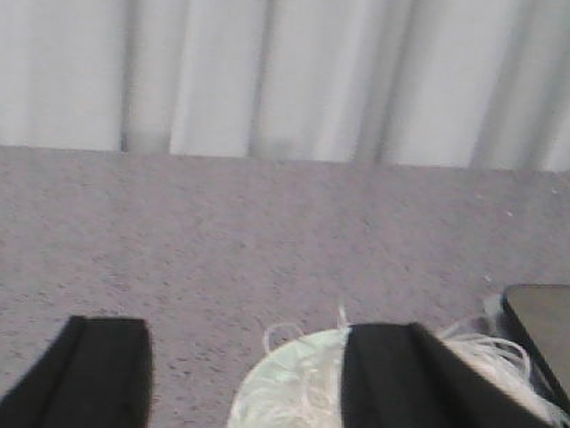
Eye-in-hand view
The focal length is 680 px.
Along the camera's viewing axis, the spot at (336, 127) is 702 mm out.
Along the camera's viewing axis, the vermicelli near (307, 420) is 342 mm out.
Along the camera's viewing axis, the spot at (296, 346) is 429 mm out.
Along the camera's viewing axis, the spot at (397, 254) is 576 mm out.
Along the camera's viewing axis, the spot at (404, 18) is 684 mm out.
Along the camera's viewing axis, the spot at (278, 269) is 534 mm out.
